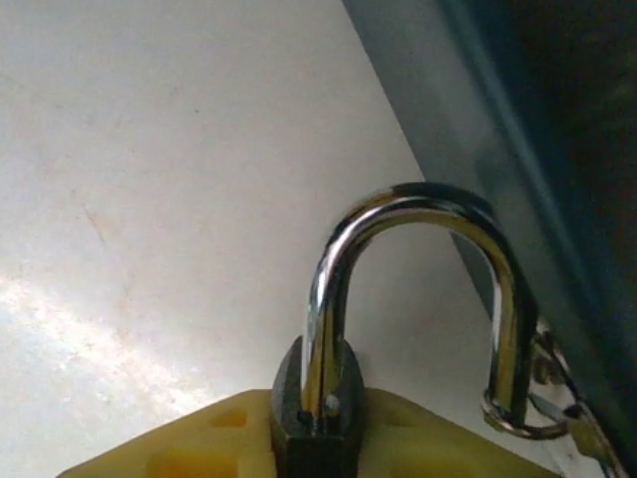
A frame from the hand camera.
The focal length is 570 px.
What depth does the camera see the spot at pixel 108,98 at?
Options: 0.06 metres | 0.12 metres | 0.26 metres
0.12 metres
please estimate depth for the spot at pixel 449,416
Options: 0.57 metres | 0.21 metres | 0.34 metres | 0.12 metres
0.12 metres
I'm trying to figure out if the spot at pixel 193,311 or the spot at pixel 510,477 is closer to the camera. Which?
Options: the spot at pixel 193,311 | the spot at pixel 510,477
the spot at pixel 510,477
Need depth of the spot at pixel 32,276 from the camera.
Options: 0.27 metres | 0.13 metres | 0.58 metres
0.13 metres
